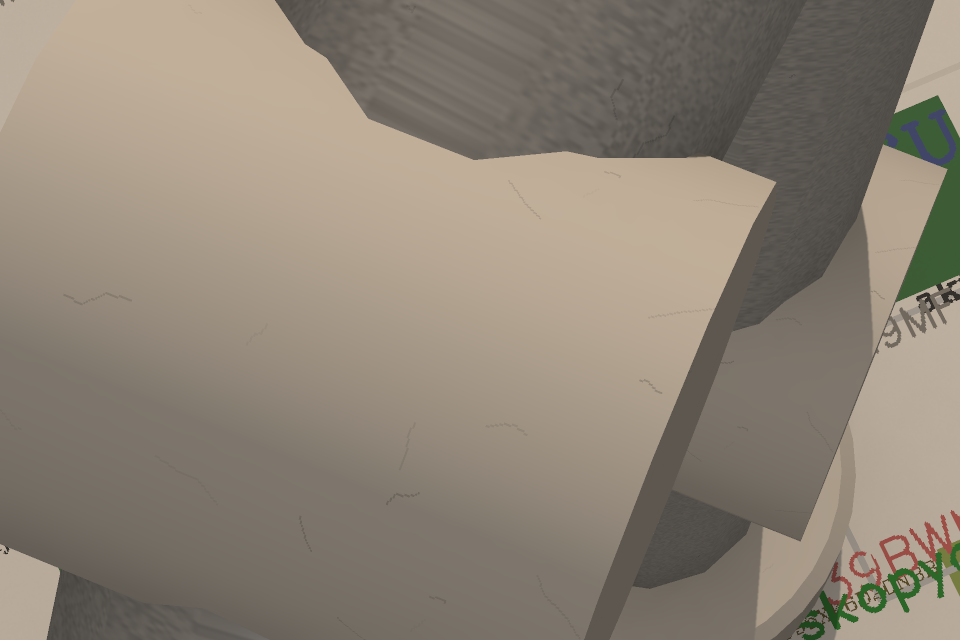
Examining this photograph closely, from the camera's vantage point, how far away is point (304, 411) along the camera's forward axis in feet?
1.429

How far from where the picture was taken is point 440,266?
0.436 metres

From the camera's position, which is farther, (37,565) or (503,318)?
(37,565)

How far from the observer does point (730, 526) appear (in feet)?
2.797

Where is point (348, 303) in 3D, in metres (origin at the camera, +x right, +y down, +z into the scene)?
(-0.016, -0.002, 0.435)

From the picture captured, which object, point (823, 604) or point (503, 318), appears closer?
point (503, 318)

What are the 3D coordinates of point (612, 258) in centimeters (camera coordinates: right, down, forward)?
(1.6, -0.8, 43.9)

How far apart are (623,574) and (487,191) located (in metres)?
0.059

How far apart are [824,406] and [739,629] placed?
0.189 meters

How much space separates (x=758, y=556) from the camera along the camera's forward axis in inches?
34.80

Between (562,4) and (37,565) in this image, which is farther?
(37,565)

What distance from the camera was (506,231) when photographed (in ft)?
1.439

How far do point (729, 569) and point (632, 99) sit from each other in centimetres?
44.2

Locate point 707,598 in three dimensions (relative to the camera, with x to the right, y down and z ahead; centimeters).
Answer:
(5.6, 6.9, 88.1)

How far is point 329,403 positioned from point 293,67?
1.79 inches

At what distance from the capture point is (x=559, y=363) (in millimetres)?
433

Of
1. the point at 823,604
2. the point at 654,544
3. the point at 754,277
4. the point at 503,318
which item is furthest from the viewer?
the point at 823,604

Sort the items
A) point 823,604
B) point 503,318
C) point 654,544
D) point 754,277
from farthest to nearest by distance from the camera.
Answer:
1. point 823,604
2. point 654,544
3. point 754,277
4. point 503,318

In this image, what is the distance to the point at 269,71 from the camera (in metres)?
0.450

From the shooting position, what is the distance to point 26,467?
449mm

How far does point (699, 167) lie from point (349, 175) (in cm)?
4.9

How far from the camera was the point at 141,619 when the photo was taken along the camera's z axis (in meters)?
0.466

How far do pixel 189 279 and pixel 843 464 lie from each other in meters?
0.475
